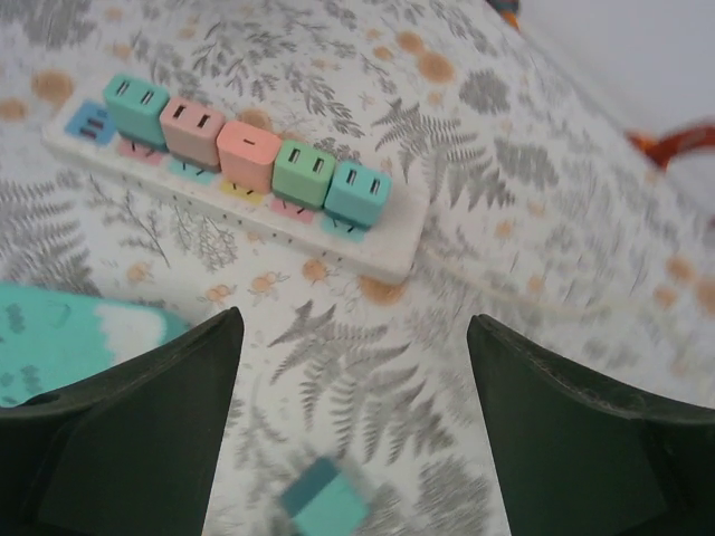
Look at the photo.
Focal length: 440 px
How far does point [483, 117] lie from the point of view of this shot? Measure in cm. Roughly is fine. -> 45cm.
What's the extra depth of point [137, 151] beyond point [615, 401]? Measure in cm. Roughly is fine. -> 26cm.
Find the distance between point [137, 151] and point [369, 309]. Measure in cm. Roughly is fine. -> 22cm.
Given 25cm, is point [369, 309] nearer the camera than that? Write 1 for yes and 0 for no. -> 0
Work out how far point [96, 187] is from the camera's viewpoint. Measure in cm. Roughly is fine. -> 35cm.
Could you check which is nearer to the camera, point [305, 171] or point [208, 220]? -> Point [305, 171].
